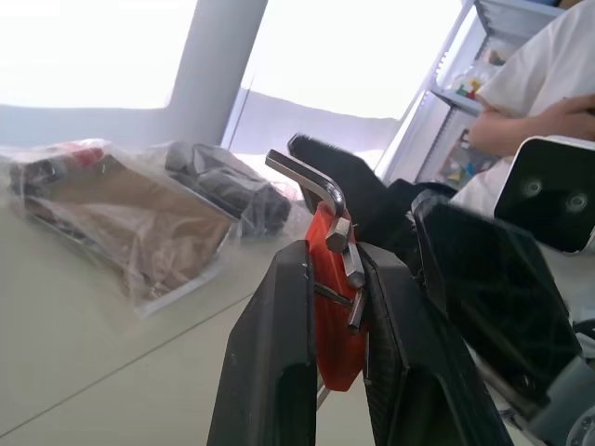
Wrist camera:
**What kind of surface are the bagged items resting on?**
A plain, light-coloured tabletop

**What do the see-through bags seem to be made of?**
Clear, thin plastic

**please estimate depth for point (x=535, y=250)
No need to be exact. Spell it out.**
five inches

**What's the z-distance of point (x=193, y=67) from the camera? No need to be exact. Spell it out.**
thirty-five inches

**closer to camera: the white shirt at (x=548, y=83) or the spot at (x=306, y=177)?**
the spot at (x=306, y=177)

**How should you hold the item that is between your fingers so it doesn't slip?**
Grip its body firmly from both sides

**Tell me if the orange-red hex key holder at (x=327, y=298) is nearer to the camera than 2.5 inches.**
no

